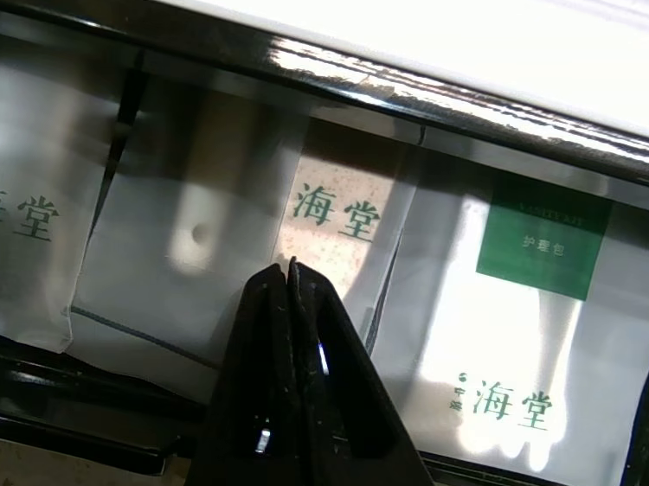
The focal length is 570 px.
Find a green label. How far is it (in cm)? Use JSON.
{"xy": [549, 220], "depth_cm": 13.2}
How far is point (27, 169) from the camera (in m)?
0.119
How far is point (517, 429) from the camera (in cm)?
13.1
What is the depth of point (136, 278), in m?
0.127
